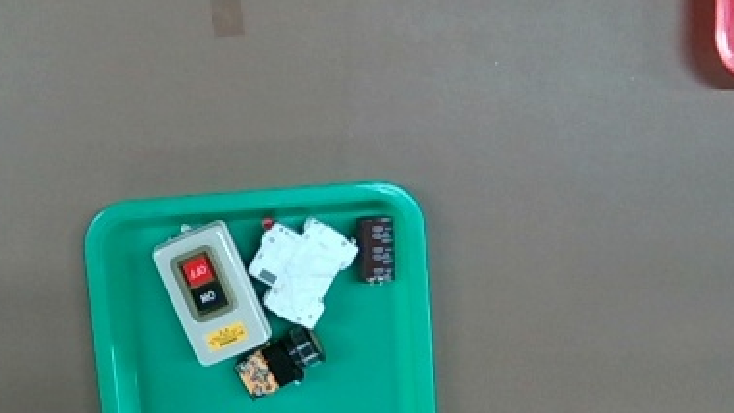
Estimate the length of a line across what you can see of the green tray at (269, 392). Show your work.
Physical span ≈ 26.4 cm
Opposite edges: (103, 406), (433, 380)
Span in the image = √((433 - 103)² + (406 - 380)²) = 331 px
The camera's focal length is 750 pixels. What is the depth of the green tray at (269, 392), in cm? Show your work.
Distance from the camera = focal length · physical span / span in the image = 750 · 26.4 / 331 = 59.8 cm
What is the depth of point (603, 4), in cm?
58.3
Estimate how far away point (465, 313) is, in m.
0.611
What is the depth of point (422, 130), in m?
0.593
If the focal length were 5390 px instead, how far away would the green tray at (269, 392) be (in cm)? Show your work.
Distance from the camera = focal length · physical span / span in the image = 5390 · 26.4 / 331 = 429.9 cm
